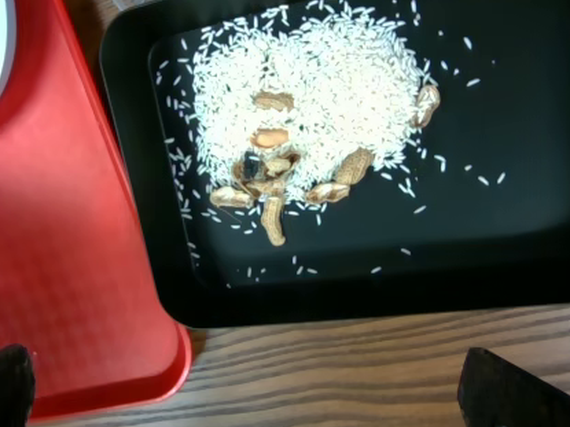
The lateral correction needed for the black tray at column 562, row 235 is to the right.
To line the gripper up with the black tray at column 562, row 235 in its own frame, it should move 6.9 in to the right and 1.8 in down.
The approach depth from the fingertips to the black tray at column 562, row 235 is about 5.7 in.
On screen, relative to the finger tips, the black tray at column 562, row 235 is higher.
